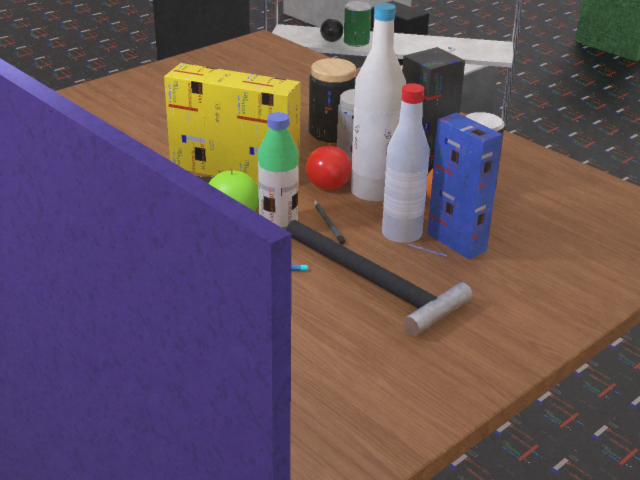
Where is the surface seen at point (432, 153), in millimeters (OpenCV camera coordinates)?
(176, -135, 1516)

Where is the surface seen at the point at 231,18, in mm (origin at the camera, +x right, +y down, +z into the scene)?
(-256, -641, 2805)

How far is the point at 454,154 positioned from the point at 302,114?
510mm

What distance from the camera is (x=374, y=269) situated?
1314 millimetres

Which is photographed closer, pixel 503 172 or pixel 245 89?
pixel 245 89

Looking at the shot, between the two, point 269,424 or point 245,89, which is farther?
point 245,89

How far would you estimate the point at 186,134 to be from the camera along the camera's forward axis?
1552 mm

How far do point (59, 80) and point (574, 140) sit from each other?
214.3 centimetres

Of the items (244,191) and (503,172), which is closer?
(244,191)

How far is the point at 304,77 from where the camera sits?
6.329 feet

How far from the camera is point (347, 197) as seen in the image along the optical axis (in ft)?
5.010

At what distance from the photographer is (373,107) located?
1.435 metres

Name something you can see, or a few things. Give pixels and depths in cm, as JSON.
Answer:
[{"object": "bottle", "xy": [406, 171], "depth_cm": 135.5}]

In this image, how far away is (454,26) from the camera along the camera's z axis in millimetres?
4777

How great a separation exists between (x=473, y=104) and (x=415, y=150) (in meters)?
1.932

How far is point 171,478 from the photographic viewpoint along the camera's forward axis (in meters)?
0.993

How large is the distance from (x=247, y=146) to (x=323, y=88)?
19.3 centimetres

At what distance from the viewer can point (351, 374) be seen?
45.89 inches
